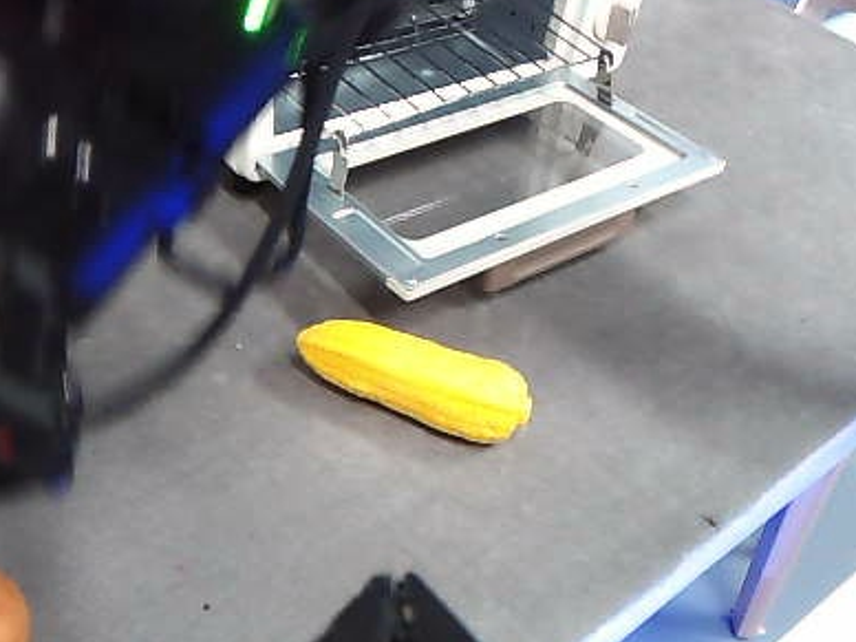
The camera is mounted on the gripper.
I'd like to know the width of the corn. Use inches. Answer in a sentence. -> In reality, the corn is 1.6 inches wide.
